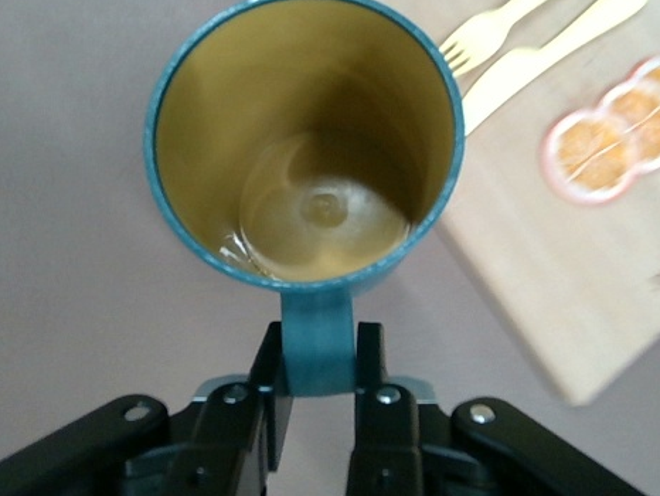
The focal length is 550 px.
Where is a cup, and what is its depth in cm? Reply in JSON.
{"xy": [305, 135], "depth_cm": 18.5}
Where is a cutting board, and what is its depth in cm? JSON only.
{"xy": [588, 282], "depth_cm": 32.1}
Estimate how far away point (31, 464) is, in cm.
9.5
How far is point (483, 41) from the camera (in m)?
0.33
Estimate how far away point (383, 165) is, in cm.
18.5
